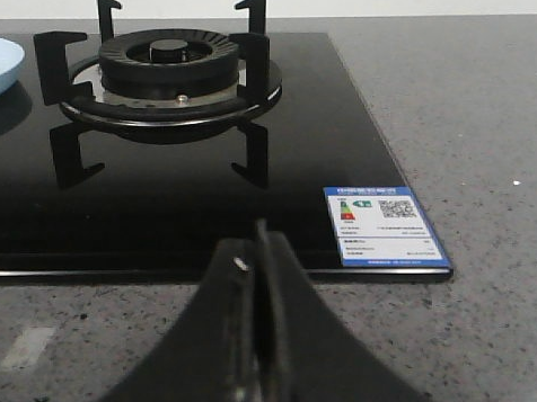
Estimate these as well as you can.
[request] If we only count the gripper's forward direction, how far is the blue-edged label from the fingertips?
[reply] Counting only the direction the gripper points, the blue-edged label is ahead of the jaw tips by 13.1 cm.
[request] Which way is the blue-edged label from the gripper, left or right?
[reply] With the gripper as reference, the blue-edged label sits to the right.
